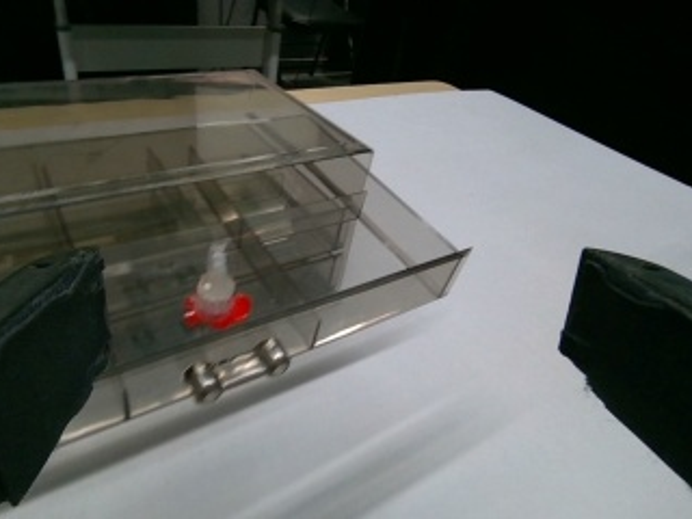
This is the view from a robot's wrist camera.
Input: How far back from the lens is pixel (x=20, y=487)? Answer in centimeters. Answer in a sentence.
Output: Relative to the camera, pixel (x=20, y=487) sits at a depth of 6.3 centimeters.
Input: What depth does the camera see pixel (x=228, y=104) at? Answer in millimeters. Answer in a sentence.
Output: The range from the camera to pixel (x=228, y=104) is 306 millimeters.
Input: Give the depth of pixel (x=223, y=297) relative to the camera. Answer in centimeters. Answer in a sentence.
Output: Pixel (x=223, y=297) is at a depth of 18.3 centimeters.
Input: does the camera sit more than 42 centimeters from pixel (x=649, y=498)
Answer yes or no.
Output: no
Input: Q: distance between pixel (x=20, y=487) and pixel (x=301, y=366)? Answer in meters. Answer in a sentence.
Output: The Euclidean distance from pixel (x=20, y=487) to pixel (x=301, y=366) measures 0.198 meters.
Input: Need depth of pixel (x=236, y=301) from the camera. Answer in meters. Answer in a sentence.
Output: Along the camera's viewing axis, pixel (x=236, y=301) is 0.191 meters out.
